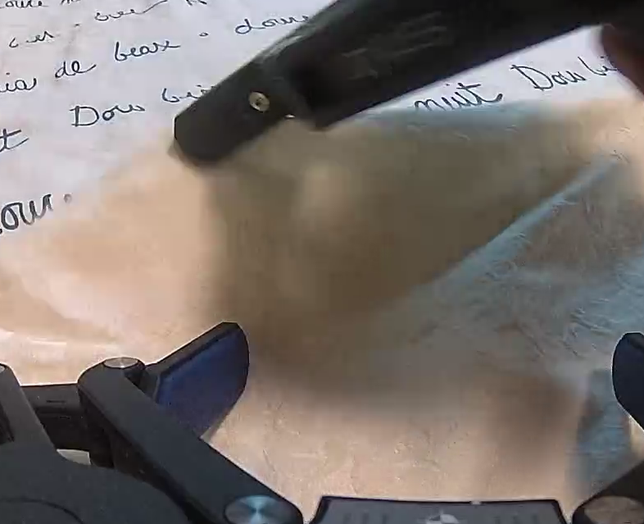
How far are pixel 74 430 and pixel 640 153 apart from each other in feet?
0.656

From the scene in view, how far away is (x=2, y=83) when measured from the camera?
280mm

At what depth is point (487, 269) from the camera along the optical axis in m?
0.164

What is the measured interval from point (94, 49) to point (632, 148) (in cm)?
27.4

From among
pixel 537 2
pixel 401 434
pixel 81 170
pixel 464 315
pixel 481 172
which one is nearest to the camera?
pixel 537 2

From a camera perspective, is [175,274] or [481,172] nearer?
[175,274]

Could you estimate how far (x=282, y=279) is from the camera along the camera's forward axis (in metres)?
0.161

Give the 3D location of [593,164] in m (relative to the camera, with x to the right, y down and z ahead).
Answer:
(0.092, -0.032, 0.192)

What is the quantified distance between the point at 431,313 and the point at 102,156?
0.139 meters

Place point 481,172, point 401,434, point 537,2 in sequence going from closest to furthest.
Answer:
point 537,2, point 401,434, point 481,172

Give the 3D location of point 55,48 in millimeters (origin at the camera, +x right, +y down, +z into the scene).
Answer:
(-157, -114, 310)

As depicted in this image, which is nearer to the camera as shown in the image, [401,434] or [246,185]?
[401,434]

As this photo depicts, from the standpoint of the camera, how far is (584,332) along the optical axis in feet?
0.490

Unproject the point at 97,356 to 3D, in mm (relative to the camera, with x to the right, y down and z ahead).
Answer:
(-55, 24, 142)

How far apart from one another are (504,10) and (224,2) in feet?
0.998

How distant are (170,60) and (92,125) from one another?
0.068 meters

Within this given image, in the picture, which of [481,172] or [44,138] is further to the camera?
[44,138]

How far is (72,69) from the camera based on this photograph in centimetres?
28.8

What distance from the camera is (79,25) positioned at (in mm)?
337

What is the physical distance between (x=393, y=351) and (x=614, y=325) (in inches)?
2.38

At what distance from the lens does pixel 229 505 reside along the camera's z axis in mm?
70

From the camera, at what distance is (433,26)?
0.098 metres

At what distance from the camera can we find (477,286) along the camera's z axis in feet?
0.527
